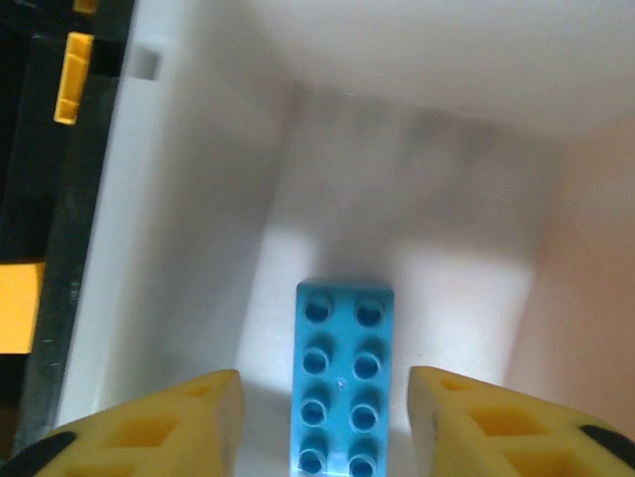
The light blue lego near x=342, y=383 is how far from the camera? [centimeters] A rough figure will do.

12 cm

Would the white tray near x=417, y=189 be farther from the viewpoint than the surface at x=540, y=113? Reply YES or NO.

YES

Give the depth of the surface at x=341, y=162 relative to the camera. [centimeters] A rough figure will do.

14 cm

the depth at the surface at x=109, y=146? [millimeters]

76 mm

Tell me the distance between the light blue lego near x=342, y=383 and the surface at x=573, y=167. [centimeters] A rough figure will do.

11 cm

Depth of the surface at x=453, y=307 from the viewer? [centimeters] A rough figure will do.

14 cm

